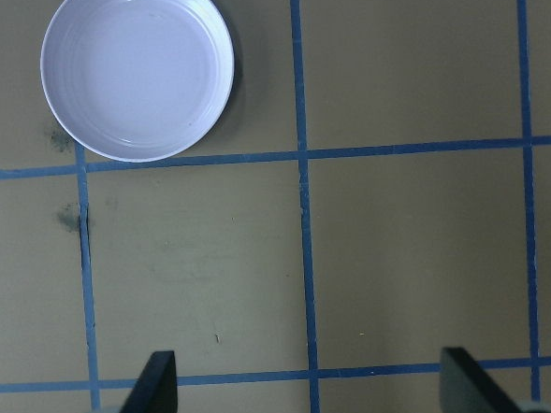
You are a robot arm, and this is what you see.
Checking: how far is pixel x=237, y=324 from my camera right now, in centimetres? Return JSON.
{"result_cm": 47.5}
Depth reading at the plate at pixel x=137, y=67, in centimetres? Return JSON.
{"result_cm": 46.1}
